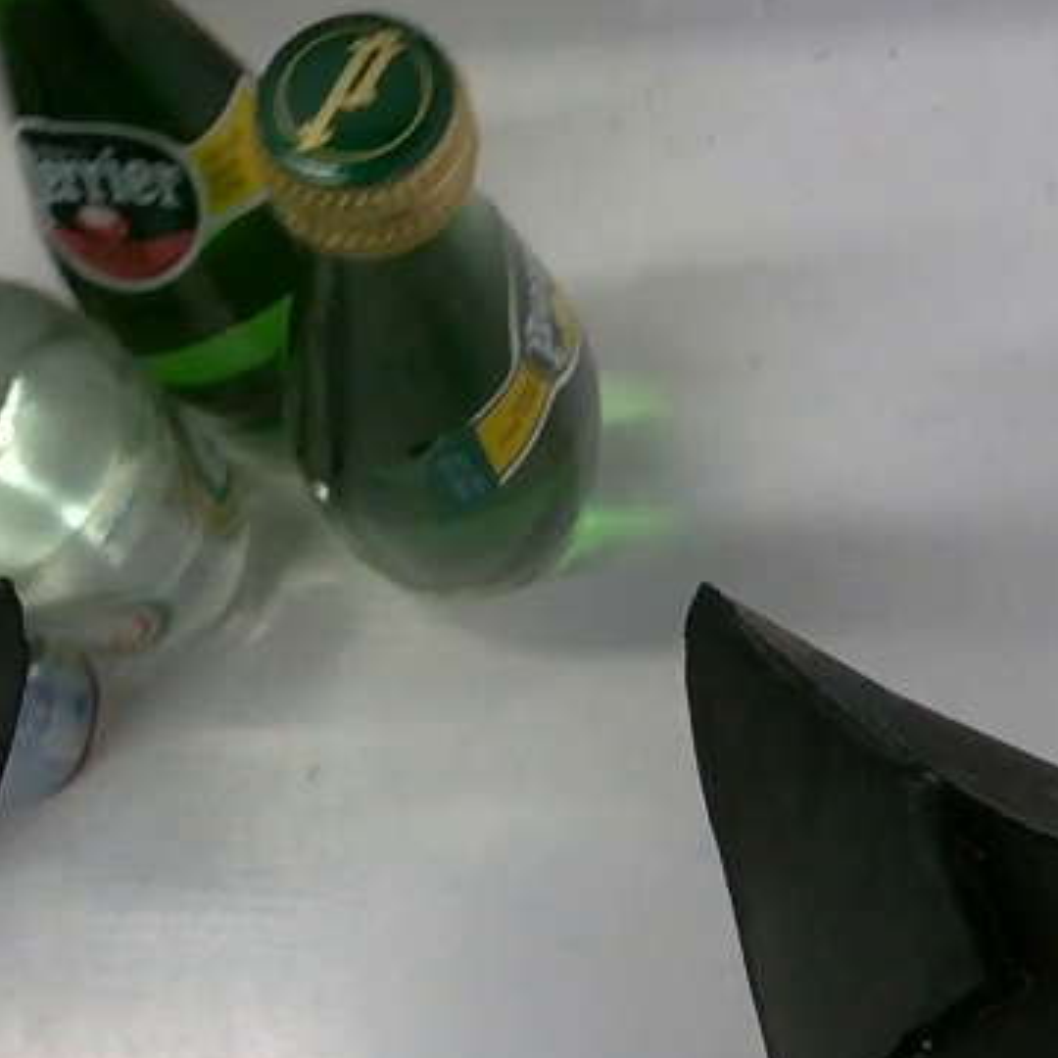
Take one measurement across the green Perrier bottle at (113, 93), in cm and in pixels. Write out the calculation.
Physical size ≈ 4.3 cm
Endpoints: (17, 139), (219, 44)
Size in the image = √((219 − 17)² + (139 − 44)²) = 223 px
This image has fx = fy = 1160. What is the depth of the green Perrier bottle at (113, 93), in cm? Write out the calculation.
Depth = focal length × physical size ÷ size in the image = 1160 × 4.3 ÷ 223 = 22.4 cm
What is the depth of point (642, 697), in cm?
29.8
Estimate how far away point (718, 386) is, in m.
0.316
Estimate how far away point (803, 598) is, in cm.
29.8
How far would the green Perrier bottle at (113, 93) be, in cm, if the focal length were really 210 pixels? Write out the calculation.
Depth = focal length × physical size ÷ size in the image = 210 × 4.3 ÷ 223 = 4.0 cm
